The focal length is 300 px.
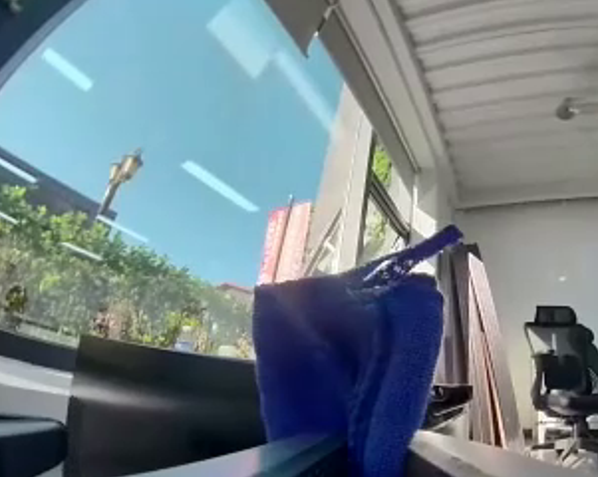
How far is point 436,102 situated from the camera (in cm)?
252.9

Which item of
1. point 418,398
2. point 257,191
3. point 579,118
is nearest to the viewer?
point 418,398

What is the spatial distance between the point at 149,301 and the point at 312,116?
143.2cm

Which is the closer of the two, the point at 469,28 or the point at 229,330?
the point at 229,330

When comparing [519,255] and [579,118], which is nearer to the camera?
[579,118]

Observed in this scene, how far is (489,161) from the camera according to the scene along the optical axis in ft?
9.631

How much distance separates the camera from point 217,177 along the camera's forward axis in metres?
1.272

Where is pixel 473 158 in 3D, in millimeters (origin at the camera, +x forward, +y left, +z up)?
(2962, -1893, 959)

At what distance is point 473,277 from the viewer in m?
2.271

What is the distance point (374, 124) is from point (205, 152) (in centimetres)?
138.2

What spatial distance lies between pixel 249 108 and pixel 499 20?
1.928 meters

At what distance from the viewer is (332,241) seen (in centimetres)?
192.6

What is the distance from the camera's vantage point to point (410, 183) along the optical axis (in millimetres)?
2748

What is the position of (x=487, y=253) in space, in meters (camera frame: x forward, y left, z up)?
(3.072, -2.195, -0.129)

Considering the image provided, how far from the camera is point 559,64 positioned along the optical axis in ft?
5.661

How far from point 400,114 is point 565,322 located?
217.5 centimetres

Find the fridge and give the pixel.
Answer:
(157, 406)

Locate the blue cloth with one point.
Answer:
(346,428)

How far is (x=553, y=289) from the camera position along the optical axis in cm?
244.6
